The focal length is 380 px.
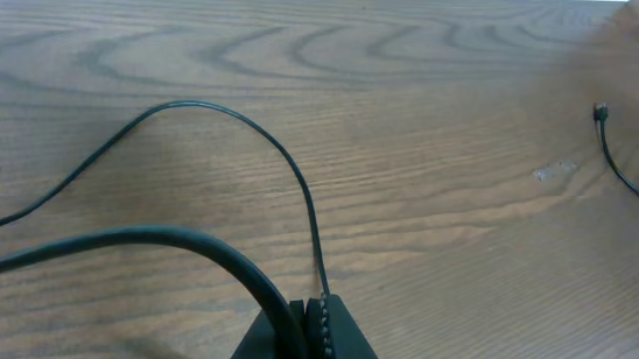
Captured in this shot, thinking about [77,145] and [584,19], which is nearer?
[77,145]

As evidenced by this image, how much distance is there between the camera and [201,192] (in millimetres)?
317

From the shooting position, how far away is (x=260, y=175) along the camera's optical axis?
0.343m

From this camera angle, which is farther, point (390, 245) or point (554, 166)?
point (554, 166)

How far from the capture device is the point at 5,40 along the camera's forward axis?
1.034ft

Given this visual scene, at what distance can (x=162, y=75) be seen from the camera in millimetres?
353

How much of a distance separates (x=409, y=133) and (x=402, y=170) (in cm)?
5.3

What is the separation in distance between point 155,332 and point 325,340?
233mm

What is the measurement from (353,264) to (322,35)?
27.2 centimetres

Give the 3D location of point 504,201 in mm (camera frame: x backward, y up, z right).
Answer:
(-434, -24, 208)

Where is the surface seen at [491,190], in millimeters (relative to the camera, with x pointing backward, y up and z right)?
(-434, -13, 194)

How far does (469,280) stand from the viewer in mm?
371

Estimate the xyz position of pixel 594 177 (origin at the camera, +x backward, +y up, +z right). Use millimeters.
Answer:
(-509, 2, 362)

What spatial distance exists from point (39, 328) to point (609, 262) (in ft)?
1.842

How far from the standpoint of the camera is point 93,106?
317 millimetres

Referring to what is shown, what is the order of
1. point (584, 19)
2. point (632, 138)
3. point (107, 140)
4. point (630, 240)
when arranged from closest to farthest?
point (107, 140) < point (630, 240) < point (632, 138) < point (584, 19)

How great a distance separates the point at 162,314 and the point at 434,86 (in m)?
0.394

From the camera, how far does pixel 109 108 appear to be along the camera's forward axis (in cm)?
32.0

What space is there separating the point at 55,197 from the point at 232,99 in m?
0.173

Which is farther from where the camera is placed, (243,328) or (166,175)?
(166,175)

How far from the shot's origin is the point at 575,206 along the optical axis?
47.1cm

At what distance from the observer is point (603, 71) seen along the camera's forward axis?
2.114ft

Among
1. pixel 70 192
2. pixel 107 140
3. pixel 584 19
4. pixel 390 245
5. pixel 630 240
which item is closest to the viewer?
pixel 70 192
